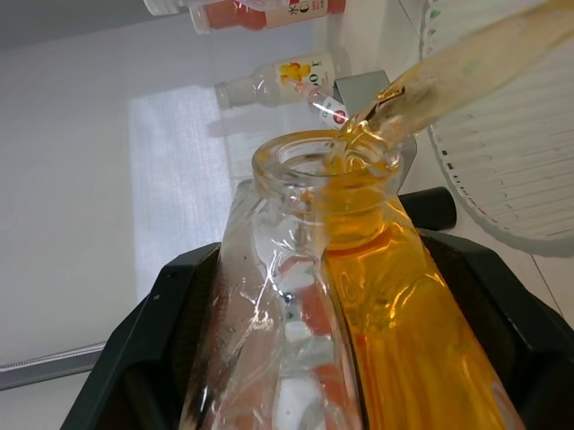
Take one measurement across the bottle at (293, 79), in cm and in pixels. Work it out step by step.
Real size ≈ 19.2 cm
Endpoints: (217, 97), (348, 67)
Size in the image = sqrt((348 - 217)^2 + (97 - 67)^2) = 134 px
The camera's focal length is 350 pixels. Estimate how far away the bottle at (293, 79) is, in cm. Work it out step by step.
Depth = focal length * real size / size in the image = 350 * 19.2 / 134 = 50.1 cm
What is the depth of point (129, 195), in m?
0.643
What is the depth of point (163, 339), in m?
0.060
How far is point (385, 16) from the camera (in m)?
0.347
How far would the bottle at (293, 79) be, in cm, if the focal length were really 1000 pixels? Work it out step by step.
Depth = focal length * real size / size in the image = 1000 * 19.2 / 134 = 143.3 cm
